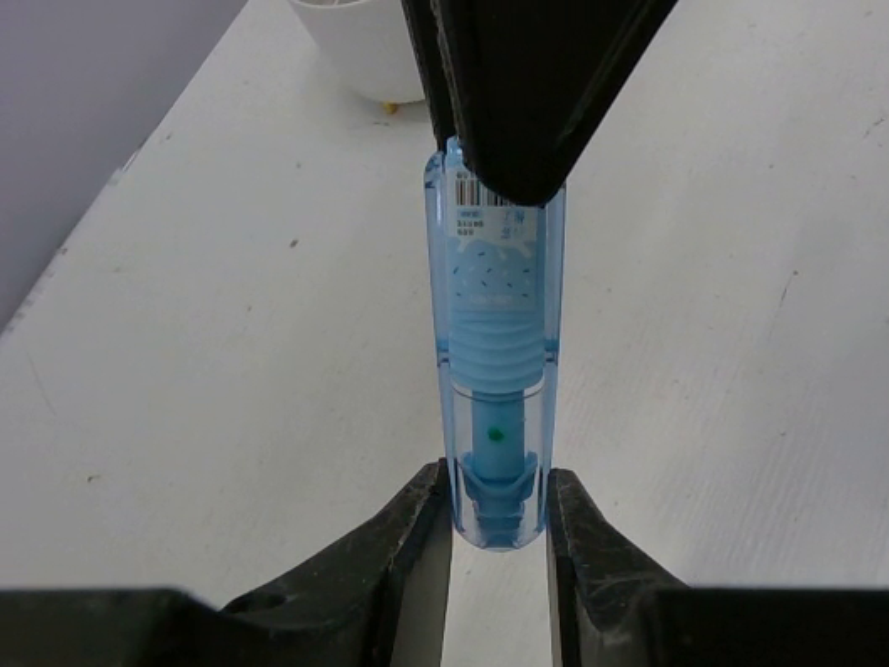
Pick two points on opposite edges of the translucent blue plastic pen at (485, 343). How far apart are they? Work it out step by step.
Real size ~ 2.5 cm
Edges: (436, 343), (558, 343)
Size in pixels = 558 - 436 = 122 px
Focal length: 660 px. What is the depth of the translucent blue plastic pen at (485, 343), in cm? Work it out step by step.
Distance from the camera = focal length * real size / size in pixels = 660 * 2.5 / 122 = 13.5 cm
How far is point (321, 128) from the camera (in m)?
0.503
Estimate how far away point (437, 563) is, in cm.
12.1
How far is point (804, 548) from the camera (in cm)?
29.3
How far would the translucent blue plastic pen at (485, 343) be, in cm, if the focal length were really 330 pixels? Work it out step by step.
Distance from the camera = focal length * real size / size in pixels = 330 * 2.5 / 122 = 6.8 cm
